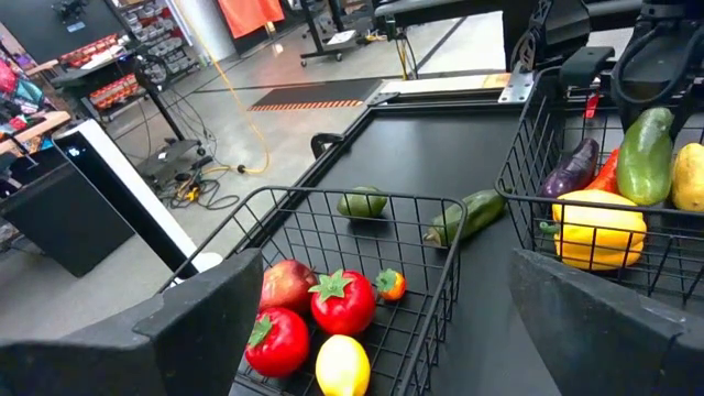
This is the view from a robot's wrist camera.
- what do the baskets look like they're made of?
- Black metal wire
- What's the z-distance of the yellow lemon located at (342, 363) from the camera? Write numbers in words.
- thirty-three centimetres
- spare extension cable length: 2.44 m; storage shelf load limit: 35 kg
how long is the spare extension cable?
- 2.44 m
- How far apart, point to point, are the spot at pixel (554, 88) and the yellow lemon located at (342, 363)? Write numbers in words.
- fifty-six centimetres
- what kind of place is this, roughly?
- A workshop or robotics lab
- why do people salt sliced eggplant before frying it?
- Salt draws out moisture, so the slices brown better and soak up less oil.
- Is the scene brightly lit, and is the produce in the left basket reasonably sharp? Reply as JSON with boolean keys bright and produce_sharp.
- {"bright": true, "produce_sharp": true}
